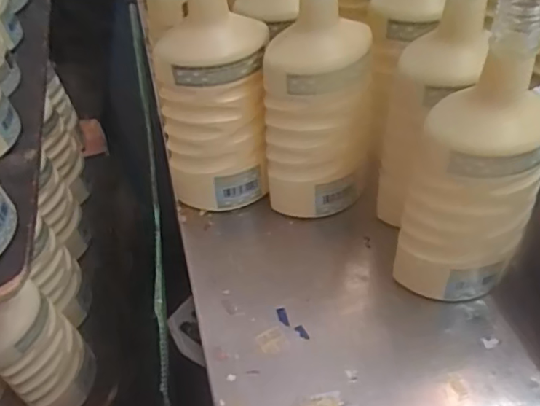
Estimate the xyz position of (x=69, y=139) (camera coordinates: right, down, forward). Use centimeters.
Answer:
(-30.6, -9.7, 87.2)

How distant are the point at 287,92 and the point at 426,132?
123mm

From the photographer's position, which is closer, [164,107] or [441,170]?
[441,170]

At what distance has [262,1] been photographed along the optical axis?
0.497 metres

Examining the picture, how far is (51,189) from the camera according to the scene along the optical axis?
0.755 metres

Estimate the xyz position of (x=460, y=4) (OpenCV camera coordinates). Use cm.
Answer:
(13.9, -14.5, 40.0)

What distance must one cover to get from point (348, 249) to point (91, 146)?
26.47 inches

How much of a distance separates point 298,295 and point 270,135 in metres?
0.142

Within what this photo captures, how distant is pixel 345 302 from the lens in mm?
483

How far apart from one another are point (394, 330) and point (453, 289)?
61 millimetres

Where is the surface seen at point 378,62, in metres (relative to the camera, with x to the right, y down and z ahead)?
(0.099, -0.128, 0.502)

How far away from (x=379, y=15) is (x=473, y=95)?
0.551ft

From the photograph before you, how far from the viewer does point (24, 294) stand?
1.968 feet

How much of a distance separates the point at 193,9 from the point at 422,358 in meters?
0.328

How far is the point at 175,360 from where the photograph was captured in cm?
78.2

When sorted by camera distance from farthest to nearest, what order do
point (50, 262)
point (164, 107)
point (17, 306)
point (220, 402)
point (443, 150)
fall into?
point (50, 262)
point (17, 306)
point (164, 107)
point (220, 402)
point (443, 150)

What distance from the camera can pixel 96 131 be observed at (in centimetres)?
103.2

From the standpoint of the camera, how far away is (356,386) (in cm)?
42.7

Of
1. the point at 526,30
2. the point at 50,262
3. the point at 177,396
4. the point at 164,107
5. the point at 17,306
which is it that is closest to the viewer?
the point at 526,30

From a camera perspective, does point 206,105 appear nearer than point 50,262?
Yes

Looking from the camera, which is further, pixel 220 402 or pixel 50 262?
pixel 50 262

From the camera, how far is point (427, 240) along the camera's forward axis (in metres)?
0.433

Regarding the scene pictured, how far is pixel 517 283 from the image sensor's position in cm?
48.1
